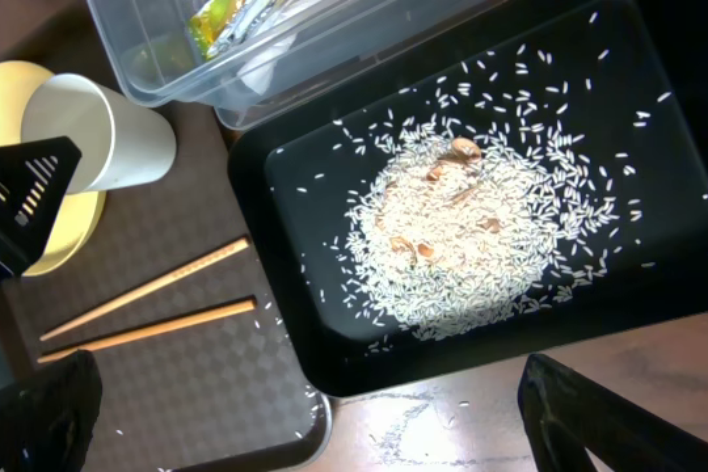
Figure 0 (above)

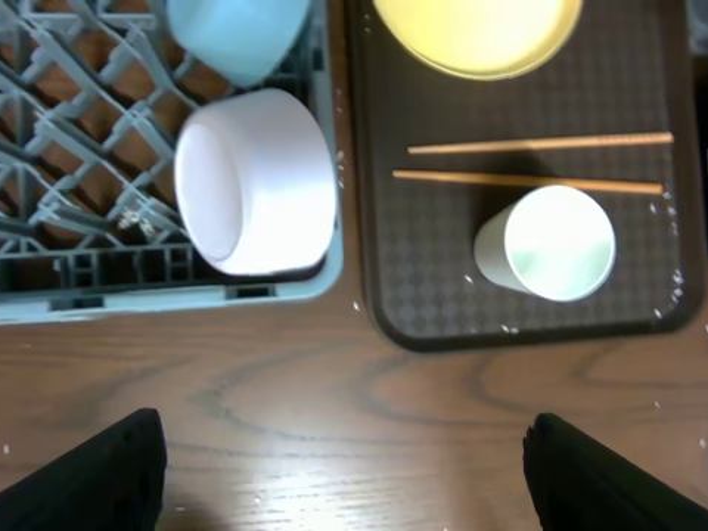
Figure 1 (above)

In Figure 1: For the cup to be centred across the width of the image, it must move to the left.
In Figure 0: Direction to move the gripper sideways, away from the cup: right.
